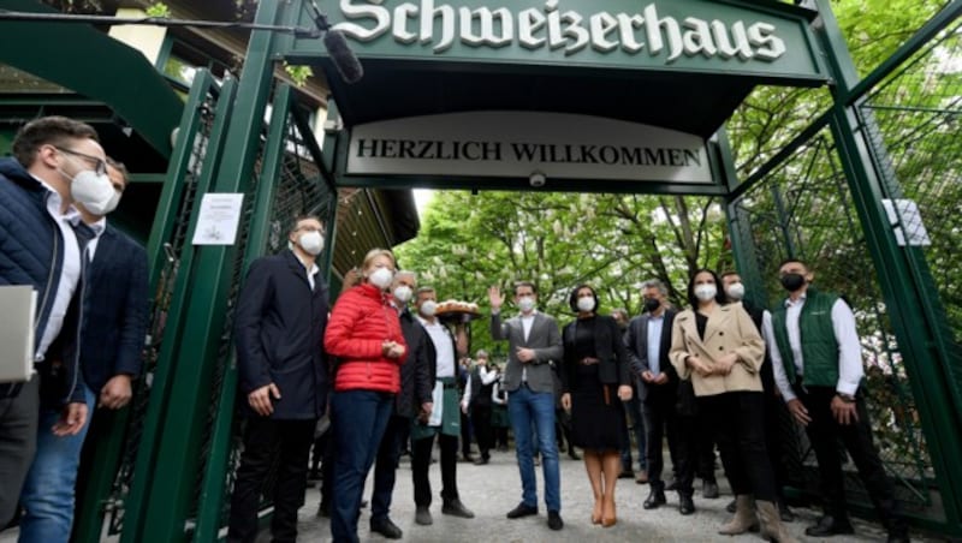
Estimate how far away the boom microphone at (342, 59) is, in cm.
256.5
